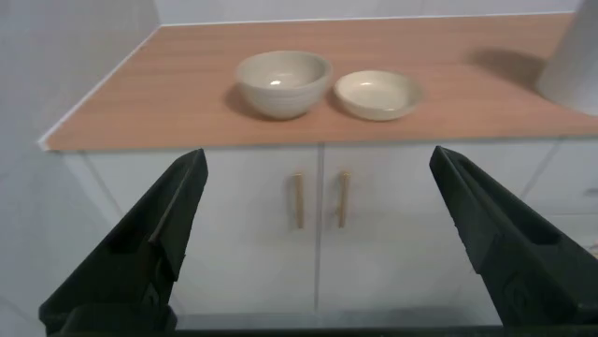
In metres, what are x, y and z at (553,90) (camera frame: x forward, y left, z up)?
(0.489, -0.420, 0.134)

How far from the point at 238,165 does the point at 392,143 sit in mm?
241

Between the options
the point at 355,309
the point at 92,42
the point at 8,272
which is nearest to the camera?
the point at 8,272

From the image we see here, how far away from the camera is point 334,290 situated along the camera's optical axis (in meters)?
0.829

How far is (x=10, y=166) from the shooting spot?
38.8 centimetres

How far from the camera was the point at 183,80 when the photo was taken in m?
0.572

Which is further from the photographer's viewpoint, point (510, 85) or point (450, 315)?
point (450, 315)

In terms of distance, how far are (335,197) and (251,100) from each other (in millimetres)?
236

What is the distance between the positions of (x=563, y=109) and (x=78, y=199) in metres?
0.805

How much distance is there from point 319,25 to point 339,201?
0.505m

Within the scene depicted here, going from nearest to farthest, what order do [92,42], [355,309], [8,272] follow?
[8,272], [92,42], [355,309]

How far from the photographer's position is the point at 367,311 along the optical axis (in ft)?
3.070

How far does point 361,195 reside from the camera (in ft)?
1.799

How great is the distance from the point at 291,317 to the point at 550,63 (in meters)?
0.919

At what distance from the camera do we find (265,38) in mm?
750

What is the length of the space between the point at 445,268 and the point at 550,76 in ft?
1.543

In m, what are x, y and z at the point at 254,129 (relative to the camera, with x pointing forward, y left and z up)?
(0.438, 0.062, 0.061)

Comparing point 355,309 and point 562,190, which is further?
point 355,309

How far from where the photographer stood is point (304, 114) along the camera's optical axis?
464 mm

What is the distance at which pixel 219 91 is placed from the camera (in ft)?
1.751

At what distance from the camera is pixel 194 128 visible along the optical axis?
1.452 feet

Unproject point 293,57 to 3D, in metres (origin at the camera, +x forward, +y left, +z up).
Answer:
(0.497, 0.007, 0.188)
